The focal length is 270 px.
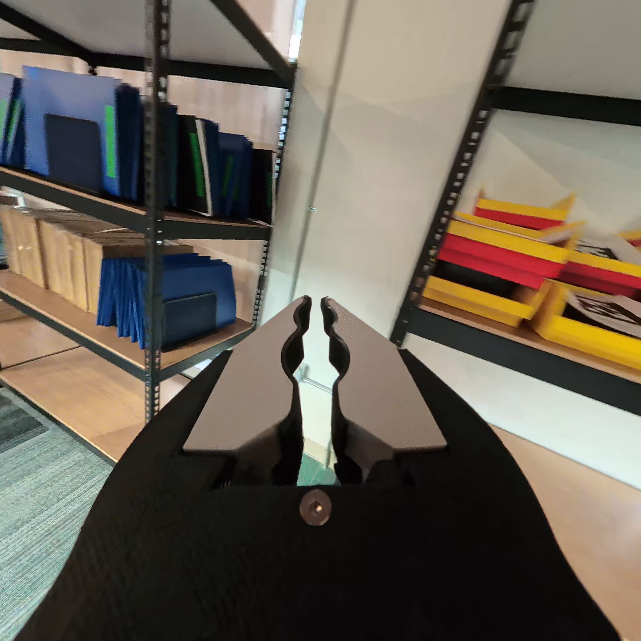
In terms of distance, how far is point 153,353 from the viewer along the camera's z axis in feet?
2.953

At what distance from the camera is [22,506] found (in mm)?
1038

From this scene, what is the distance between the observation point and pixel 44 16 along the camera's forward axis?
3.609 feet

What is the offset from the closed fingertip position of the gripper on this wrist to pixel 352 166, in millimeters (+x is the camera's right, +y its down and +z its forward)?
(131, -616, 942)

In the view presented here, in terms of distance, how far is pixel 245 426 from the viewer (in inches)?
2.73

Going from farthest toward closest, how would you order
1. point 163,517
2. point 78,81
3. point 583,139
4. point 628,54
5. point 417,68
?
1. point 417,68
2. point 583,139
3. point 78,81
4. point 628,54
5. point 163,517

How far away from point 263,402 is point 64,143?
1.210 m

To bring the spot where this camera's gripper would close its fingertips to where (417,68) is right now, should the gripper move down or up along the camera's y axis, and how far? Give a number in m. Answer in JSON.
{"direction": "up", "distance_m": 0.859}

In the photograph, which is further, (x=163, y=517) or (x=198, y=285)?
(x=198, y=285)

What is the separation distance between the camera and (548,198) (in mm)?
891

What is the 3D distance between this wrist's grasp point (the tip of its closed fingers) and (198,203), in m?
1.004

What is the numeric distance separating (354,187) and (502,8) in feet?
2.108

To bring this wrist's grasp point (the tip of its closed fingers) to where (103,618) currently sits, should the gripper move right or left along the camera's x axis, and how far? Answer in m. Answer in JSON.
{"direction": "left", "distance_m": 0.029}

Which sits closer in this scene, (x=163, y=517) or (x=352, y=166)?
(x=163, y=517)

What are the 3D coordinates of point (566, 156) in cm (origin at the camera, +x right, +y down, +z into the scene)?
(77.6, -51.6, 84.8)

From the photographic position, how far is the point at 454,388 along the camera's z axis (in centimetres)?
115.9

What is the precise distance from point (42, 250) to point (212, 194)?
0.925 m

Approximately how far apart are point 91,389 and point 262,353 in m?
1.943

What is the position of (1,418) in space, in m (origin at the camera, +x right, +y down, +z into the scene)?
(-1.584, 0.486, 1.337)

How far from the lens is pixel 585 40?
583 millimetres

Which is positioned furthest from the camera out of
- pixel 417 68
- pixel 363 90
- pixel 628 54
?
pixel 363 90

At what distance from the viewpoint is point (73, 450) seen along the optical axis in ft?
4.188

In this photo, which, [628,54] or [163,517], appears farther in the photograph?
[628,54]

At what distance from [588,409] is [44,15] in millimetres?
2618

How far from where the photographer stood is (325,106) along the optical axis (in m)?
1.073

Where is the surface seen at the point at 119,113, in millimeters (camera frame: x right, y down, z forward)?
(-541, -559, 724)

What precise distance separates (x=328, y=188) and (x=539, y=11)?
741 millimetres
